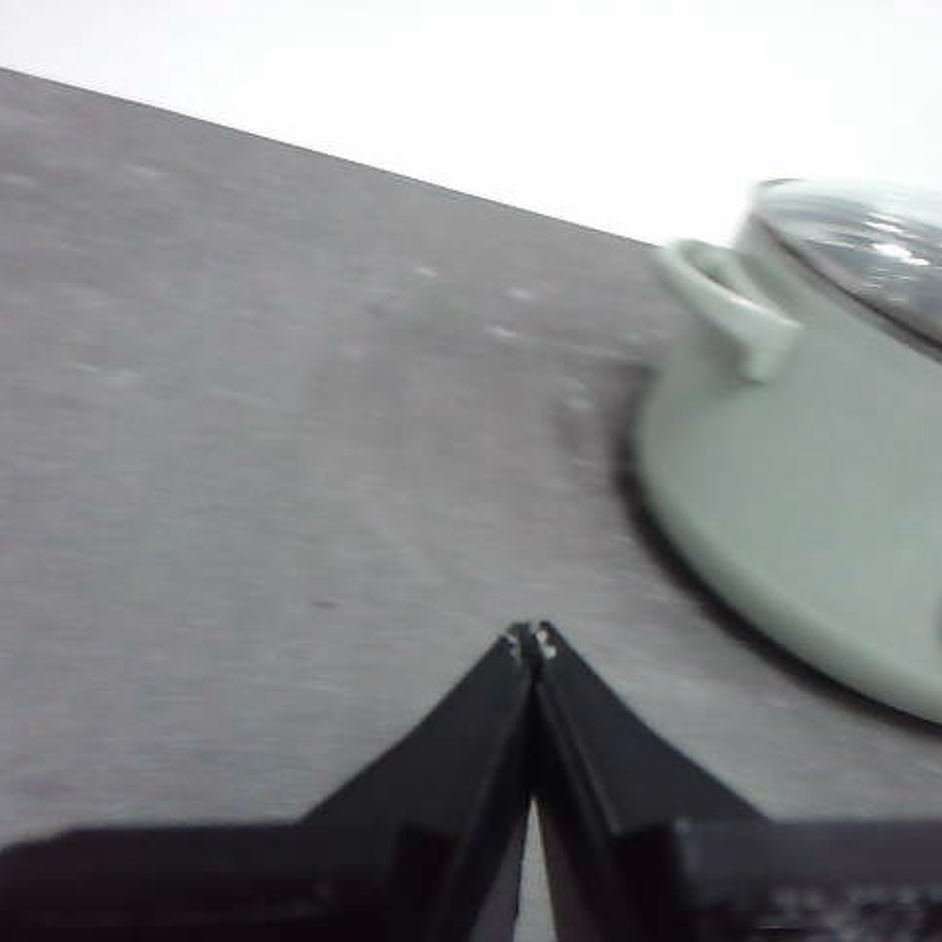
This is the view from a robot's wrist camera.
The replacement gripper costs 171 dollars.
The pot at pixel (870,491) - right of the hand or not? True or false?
True.
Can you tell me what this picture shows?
A pale green pot with a glass lid sits on a grey surface, partly cut off at the right, with a black gripper in the foreground.
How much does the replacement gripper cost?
It costs 171 dollars.
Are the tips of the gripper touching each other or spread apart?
The gripper's tips are closed together.
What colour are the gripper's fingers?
Black
